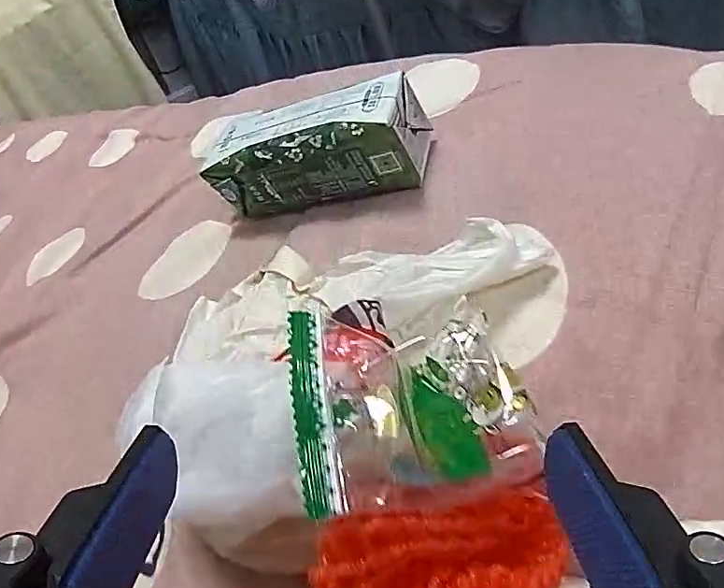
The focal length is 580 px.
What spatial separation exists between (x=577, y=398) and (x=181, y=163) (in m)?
0.381

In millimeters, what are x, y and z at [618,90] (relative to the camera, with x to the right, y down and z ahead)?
(142, -112, 282)

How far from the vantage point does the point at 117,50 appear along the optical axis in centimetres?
126.6

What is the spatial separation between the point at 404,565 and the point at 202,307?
160mm

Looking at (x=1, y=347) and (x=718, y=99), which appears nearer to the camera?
(x=718, y=99)

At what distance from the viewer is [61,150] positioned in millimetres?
662

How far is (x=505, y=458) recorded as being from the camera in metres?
0.148

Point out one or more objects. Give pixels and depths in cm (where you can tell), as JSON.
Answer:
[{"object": "green carton", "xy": [323, 159], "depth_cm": 28.3}, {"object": "clear wrapper", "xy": [407, 421]}]

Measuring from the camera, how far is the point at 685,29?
2.342 ft

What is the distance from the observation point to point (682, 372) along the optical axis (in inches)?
7.07

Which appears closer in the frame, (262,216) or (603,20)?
(262,216)

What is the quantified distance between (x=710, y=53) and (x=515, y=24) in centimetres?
43.0

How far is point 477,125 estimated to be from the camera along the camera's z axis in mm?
309

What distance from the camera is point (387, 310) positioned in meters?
0.205

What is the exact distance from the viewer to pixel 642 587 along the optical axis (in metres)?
0.069

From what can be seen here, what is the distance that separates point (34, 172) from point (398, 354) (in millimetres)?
664

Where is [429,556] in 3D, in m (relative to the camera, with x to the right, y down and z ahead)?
(0.018, 0.070, 0.142)
